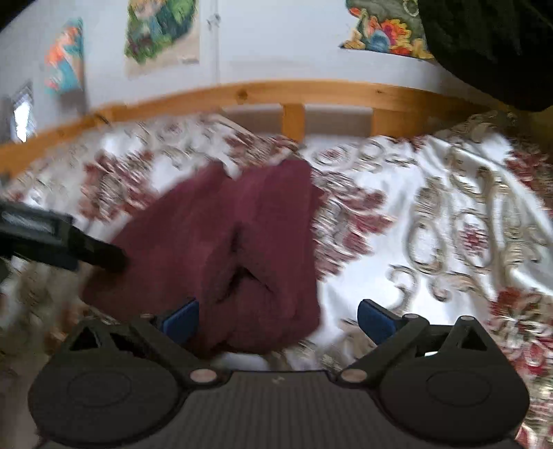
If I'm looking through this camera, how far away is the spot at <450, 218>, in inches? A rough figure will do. 10 in
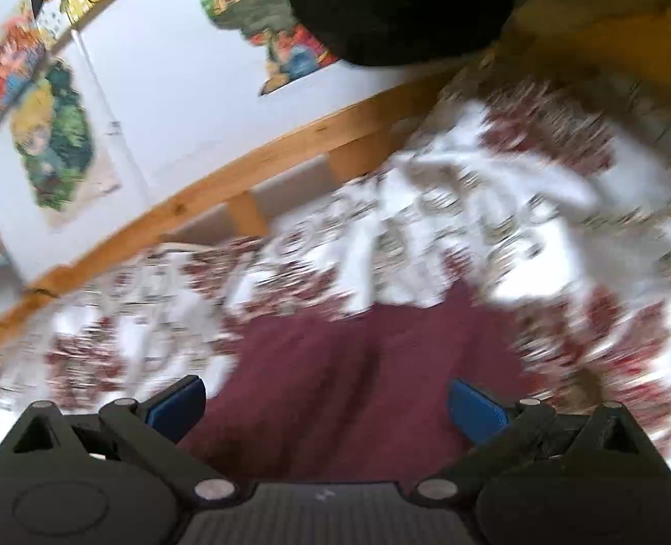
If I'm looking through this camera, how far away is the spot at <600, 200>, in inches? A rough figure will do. 10 in
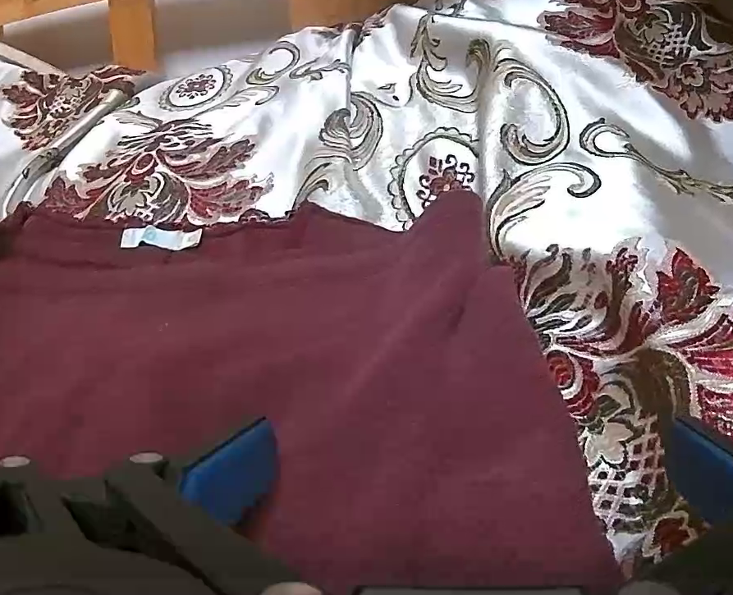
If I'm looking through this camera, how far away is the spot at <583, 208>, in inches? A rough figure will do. 10 in
